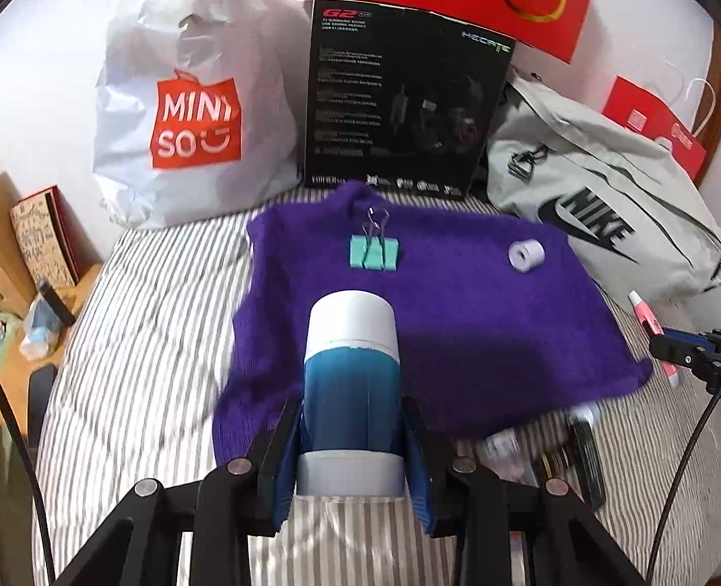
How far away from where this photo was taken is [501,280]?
30.1 centimetres

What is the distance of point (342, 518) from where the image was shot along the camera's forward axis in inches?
6.10

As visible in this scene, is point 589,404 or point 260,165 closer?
point 589,404

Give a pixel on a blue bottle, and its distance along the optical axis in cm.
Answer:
[352, 375], 9.6 cm

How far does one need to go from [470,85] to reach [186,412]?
0.401 m

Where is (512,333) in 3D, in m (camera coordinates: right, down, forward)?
(0.136, 0.034, 0.258)

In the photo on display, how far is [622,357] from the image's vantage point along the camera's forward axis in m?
0.222

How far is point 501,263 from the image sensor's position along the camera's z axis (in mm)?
319

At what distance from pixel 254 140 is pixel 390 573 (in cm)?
35.0

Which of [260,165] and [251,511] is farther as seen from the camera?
[260,165]

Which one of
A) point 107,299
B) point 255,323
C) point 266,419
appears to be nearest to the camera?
point 266,419

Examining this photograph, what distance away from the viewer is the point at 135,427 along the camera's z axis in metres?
0.170

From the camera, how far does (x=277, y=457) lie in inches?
2.93

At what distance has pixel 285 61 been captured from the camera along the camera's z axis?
259mm

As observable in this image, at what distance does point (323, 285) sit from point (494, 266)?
7.10 inches

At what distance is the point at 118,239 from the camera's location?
29.6 cm

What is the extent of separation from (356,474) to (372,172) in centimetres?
34.4

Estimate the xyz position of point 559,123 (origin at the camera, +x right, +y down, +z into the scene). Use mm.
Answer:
(219, -193, 263)
